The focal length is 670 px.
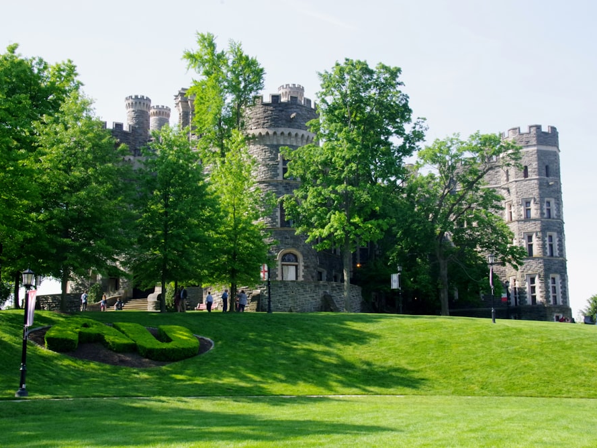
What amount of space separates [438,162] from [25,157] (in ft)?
92.3

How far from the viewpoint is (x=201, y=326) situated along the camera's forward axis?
32.1 metres

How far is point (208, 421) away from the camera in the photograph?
15.5 meters

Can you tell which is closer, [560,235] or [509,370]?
[509,370]

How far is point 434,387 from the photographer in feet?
84.5

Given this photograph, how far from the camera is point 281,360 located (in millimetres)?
28040

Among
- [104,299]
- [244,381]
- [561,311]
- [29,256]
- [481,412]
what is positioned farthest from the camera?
[561,311]

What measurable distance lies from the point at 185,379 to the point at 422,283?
26862 mm

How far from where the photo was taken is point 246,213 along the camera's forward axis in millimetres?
41801

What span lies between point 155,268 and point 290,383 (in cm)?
1316

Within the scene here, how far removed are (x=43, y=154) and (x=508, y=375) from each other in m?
22.6

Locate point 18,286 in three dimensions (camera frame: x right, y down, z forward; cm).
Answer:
(-1627, 363, 3877)

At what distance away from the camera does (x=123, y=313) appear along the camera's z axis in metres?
34.2

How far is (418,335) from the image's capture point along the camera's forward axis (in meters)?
31.4

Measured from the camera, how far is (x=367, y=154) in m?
40.9

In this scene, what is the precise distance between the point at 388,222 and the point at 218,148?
1476 cm

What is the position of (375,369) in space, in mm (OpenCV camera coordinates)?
(3133, 5965, 27533)

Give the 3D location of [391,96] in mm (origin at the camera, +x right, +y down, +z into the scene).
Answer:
(5942, -8184, 43153)

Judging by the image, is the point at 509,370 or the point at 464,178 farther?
the point at 464,178

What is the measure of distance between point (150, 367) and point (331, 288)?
21.8 m

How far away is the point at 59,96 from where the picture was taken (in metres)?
36.5

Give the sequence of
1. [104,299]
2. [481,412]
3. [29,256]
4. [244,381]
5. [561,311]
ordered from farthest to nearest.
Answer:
[561,311] → [104,299] → [29,256] → [244,381] → [481,412]

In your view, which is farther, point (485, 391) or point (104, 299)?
point (104, 299)
